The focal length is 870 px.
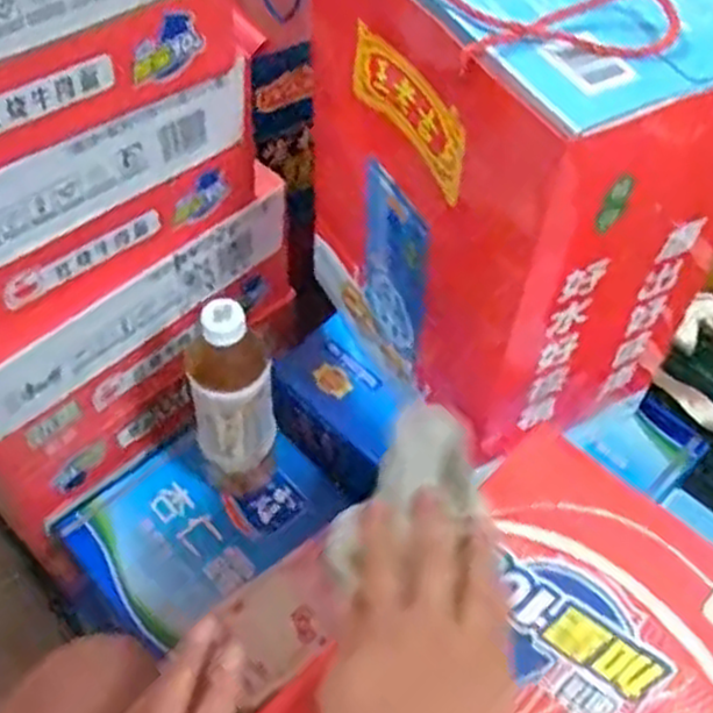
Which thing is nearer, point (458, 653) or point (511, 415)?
point (458, 653)

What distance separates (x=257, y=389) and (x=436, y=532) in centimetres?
21.1

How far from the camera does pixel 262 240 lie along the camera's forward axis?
734mm

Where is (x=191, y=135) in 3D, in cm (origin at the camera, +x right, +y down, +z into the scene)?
(-11.8, -15.8, 60.7)

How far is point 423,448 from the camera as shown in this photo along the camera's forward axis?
1.736 feet

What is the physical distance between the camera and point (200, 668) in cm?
43.8

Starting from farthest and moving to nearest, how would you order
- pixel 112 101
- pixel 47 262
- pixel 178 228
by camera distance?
1. pixel 178 228
2. pixel 47 262
3. pixel 112 101

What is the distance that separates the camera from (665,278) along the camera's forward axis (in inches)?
22.35

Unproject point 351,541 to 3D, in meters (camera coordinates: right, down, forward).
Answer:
(-0.003, 0.100, 0.489)

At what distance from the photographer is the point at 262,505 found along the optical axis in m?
0.763

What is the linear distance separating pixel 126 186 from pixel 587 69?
12.75 inches

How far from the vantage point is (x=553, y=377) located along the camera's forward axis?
0.596 m

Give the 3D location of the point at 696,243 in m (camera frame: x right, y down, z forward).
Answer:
(0.212, -0.071, 0.551)

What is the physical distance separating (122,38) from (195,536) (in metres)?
0.421

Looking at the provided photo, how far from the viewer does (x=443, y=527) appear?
0.497 m

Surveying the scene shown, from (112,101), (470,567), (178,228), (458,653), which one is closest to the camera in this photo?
(458,653)

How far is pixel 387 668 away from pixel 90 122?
1.193ft

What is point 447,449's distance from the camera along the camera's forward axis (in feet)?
1.735

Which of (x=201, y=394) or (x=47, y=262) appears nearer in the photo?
(x=47, y=262)

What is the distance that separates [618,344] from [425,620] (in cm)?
26.0

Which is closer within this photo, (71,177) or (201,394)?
(71,177)

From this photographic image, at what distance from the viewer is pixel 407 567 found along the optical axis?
474mm

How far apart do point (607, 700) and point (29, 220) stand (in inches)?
17.18
